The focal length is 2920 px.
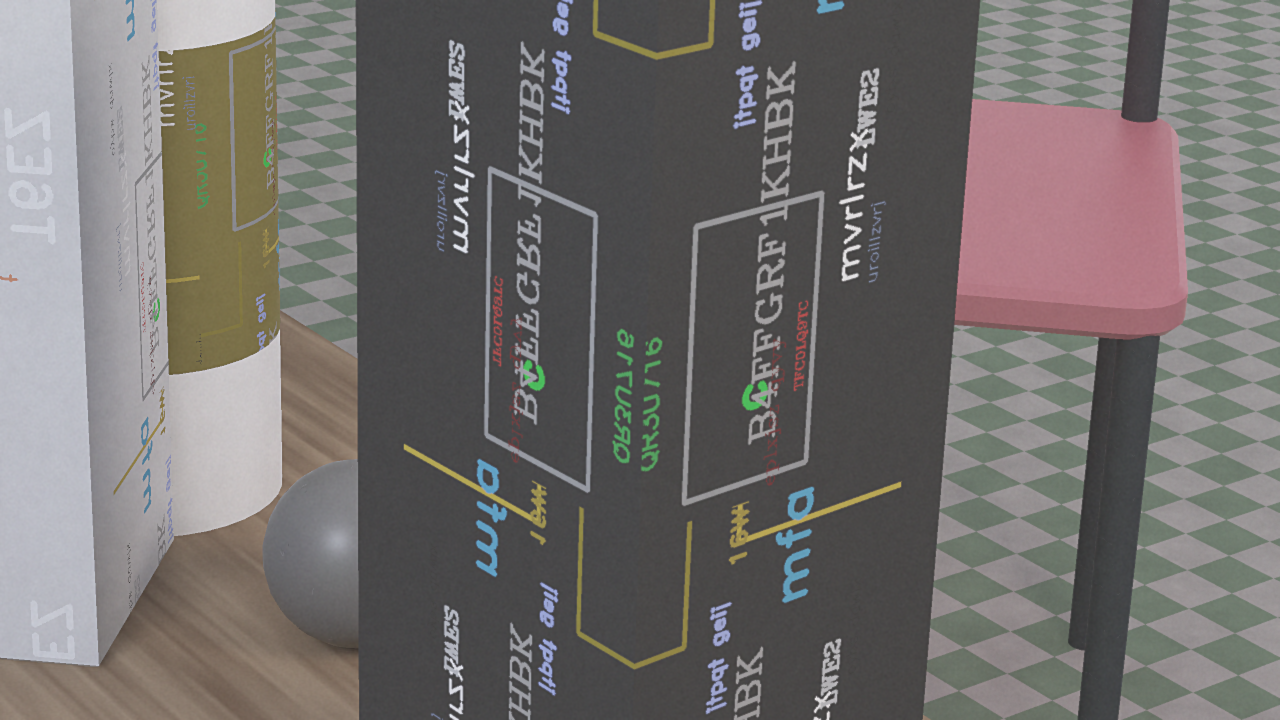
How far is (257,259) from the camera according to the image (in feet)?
2.155

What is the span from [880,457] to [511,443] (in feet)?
0.196

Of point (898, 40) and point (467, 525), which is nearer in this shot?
point (898, 40)

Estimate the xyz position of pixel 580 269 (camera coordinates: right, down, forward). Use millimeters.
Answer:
(-9, -13, 432)

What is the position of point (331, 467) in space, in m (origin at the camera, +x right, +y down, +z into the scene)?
(-0.065, 0.023, 0.611)

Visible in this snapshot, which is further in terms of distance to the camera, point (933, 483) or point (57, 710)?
point (57, 710)

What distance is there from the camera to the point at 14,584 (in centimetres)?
60.2

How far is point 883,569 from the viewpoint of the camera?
0.477 m

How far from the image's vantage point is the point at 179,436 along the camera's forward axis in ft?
2.157

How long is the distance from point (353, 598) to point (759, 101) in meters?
0.210

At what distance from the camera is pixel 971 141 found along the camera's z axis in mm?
2189

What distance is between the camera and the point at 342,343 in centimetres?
298.6

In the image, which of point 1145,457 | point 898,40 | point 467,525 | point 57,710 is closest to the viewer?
point 898,40

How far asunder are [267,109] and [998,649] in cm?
183.5

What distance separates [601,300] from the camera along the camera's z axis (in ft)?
1.410

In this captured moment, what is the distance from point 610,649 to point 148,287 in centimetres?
21.2

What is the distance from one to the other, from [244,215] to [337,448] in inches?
3.37

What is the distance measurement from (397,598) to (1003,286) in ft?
4.749

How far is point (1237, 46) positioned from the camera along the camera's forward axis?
410.4 cm

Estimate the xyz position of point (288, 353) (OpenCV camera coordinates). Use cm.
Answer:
(-9.3, -0.2, 76.8)

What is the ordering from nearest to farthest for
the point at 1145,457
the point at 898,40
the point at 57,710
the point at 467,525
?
the point at 898,40 → the point at 467,525 → the point at 57,710 → the point at 1145,457

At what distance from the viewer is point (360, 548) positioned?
1.633ft
